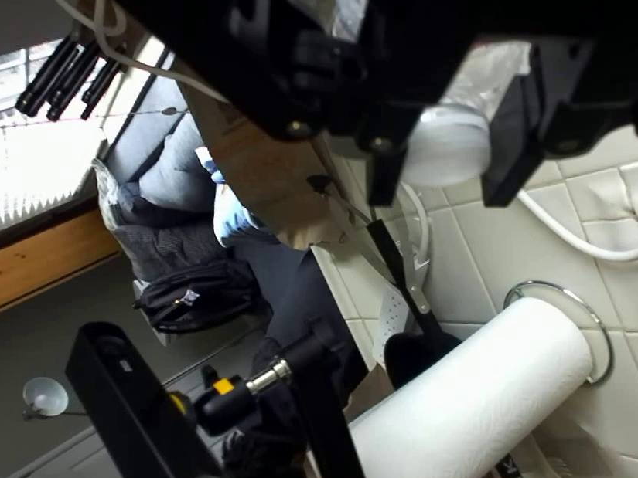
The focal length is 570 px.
The surface at [561, 318] is at a depth of 42 cm.
Relative to the camera, the surface at [581, 330] sits at a depth of 42 cm.
The depth of the surface at [594, 371] is 43 cm.
In camera coordinates, the surface at [577, 353] has a depth of 41 cm.
